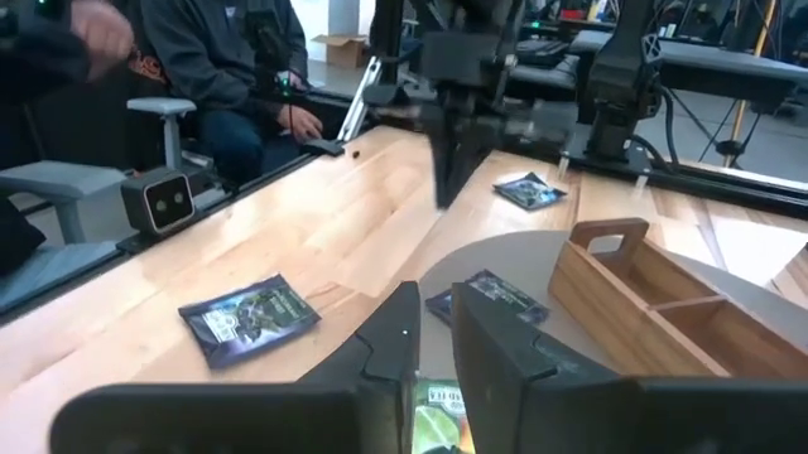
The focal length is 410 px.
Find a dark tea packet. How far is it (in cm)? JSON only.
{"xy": [245, 322], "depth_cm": 27.5}
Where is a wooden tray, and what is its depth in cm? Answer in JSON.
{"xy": [669, 327], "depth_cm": 24.2}
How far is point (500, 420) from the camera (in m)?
0.072
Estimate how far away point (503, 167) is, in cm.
58.4
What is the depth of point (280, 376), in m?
0.246
